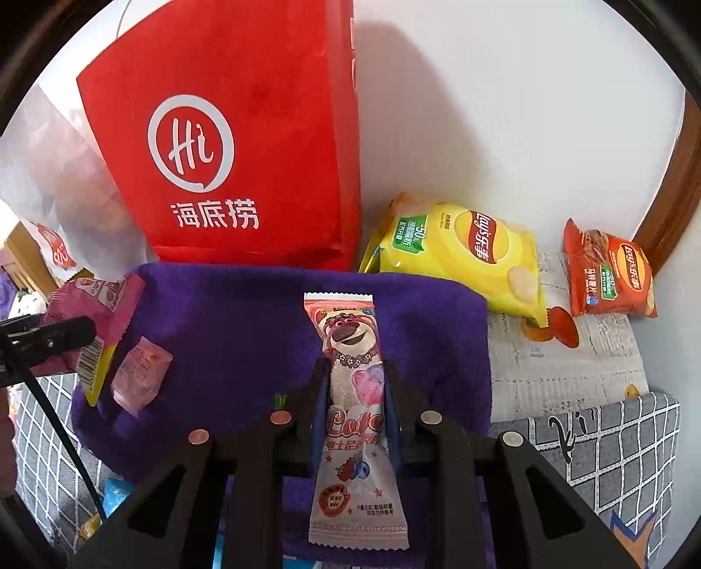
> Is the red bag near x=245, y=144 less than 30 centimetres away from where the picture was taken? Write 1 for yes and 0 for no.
1
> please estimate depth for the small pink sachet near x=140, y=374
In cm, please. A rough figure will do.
That's 17 centimetres.
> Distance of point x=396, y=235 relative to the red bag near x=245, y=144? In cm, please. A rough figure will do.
The distance is about 15 centimetres.
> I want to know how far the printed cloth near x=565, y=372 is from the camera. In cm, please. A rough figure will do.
Roughly 19 centimetres.
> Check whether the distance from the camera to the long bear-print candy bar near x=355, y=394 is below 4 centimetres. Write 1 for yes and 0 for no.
0
